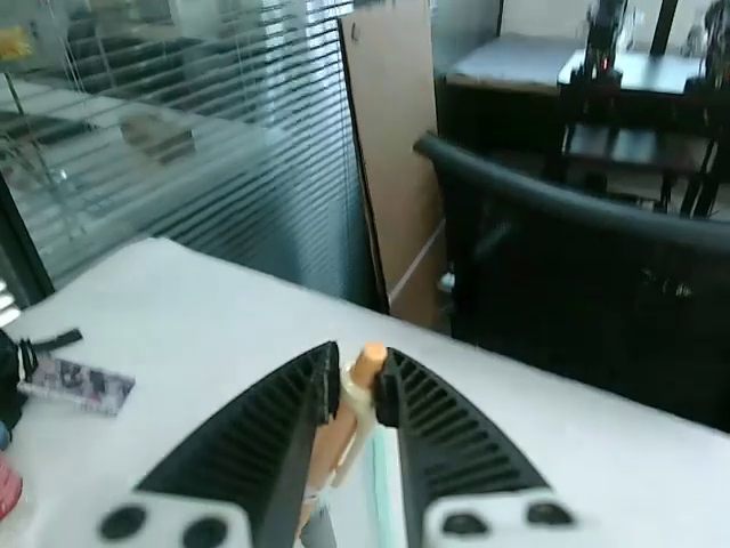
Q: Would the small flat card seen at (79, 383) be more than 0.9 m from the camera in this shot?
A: No.
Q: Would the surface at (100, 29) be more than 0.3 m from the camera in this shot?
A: Yes.
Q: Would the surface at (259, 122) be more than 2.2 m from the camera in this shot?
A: No.
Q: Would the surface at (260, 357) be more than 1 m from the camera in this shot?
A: No.
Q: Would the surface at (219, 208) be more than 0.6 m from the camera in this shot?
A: Yes.
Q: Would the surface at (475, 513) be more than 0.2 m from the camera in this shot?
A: No.
